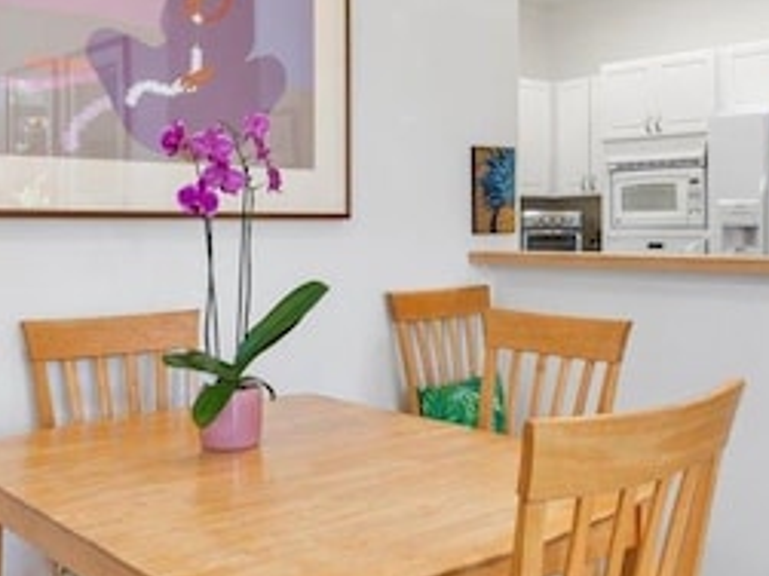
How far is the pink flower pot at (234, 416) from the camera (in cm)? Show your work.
Edges: (200, 429), (263, 429)
Actual size ≈ 12.0 cm
Apparent size = 263 − 200 = 63 px
Focal length ≈ 950 px
Depth = focal length × actual size / apparent size = 950 × 12.0 / 63 = 181.0 cm
